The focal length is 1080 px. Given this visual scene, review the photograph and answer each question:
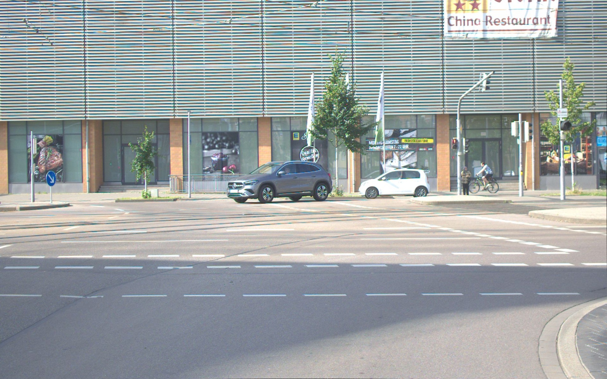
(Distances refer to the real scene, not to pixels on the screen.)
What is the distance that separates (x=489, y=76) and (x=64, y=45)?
25.6 metres

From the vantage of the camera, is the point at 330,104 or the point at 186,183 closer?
the point at 330,104

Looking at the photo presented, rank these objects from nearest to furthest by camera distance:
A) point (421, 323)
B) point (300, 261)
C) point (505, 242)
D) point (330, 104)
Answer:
1. point (421, 323)
2. point (300, 261)
3. point (505, 242)
4. point (330, 104)

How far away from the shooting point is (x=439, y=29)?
64229mm

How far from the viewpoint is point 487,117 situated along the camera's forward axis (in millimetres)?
66949

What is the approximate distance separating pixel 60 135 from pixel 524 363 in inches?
2370

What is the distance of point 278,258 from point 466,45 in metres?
49.7

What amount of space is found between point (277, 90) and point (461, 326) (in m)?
54.9

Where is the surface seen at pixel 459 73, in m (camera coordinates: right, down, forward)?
(9.38, -6.64, 64.26)

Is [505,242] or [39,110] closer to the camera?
[505,242]

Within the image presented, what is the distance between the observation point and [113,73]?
65.2m

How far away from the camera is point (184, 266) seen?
15415mm

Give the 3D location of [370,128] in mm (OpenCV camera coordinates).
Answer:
(3637, -3007, 56911)

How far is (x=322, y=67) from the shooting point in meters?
64.6

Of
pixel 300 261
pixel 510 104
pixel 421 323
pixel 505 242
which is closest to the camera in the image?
pixel 421 323

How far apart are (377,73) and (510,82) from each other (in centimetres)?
792

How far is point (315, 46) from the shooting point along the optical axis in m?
64.7

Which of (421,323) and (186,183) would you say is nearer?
(421,323)

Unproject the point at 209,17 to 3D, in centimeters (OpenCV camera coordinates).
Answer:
(-552, -1000, 6493)

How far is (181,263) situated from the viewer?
52.1ft

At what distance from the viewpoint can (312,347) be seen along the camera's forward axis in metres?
9.07

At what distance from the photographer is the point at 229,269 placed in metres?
14.9

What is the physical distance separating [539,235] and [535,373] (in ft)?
43.7
